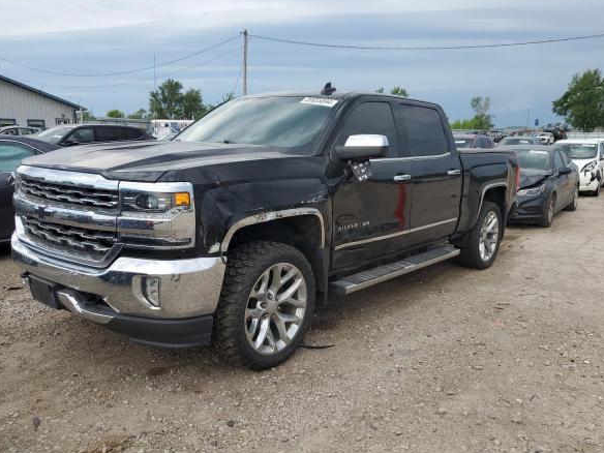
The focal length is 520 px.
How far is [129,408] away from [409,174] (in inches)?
114

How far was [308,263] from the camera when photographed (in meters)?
3.73

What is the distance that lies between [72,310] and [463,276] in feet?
14.3

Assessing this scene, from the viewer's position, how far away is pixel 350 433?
2912 millimetres

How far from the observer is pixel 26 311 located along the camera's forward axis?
4608 mm

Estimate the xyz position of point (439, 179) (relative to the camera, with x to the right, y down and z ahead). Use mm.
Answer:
(1328, -456, 5011)

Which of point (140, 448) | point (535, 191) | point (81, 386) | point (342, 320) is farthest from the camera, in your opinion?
point (535, 191)

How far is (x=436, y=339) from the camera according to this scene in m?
4.21

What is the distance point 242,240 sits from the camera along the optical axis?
3475 millimetres

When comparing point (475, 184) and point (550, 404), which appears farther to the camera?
point (475, 184)

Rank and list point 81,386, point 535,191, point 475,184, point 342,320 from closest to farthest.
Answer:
point 81,386 → point 342,320 → point 475,184 → point 535,191

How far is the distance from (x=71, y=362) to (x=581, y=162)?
14.1m

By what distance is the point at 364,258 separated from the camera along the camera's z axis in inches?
171

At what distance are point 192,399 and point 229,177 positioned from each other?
1.40 meters

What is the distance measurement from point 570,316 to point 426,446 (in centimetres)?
268

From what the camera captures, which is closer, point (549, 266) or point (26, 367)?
point (26, 367)

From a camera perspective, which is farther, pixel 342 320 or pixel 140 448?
pixel 342 320

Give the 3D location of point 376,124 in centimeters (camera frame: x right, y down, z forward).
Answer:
(65, -88, 448)

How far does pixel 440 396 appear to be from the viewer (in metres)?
3.32

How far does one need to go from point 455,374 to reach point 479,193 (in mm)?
2760

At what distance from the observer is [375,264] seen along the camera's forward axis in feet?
15.3

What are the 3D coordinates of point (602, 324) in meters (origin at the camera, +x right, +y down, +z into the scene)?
(2.67, 0.87, 4.58)

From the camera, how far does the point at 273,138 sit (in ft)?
13.4
